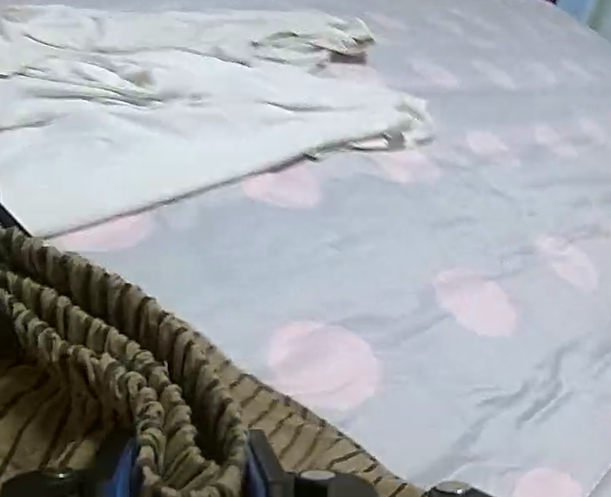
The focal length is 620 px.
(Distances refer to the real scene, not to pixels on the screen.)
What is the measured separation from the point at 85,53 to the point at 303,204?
247 mm

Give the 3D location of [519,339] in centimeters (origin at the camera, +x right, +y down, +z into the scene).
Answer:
(16.3, 6.5, 44.8)

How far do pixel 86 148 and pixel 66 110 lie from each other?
0.172 ft

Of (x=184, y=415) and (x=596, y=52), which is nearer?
(x=184, y=415)

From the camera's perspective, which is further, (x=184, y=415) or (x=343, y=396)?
(x=343, y=396)

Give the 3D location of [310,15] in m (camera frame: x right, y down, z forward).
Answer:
(0.014, -0.288, 0.738)

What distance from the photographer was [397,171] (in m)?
0.569

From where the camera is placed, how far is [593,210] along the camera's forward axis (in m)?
0.650

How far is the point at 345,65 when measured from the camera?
0.719 m

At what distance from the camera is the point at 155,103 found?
0.499 meters

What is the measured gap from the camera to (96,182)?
1.402ft

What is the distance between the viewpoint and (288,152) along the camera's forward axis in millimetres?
514

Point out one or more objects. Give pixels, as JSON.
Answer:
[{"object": "striped garment", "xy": [2, 401]}]

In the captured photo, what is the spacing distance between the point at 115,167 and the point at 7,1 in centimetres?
39.7

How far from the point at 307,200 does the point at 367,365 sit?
15.9cm

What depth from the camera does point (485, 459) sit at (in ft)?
1.175

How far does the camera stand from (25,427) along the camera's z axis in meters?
0.155

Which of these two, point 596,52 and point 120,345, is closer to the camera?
point 120,345
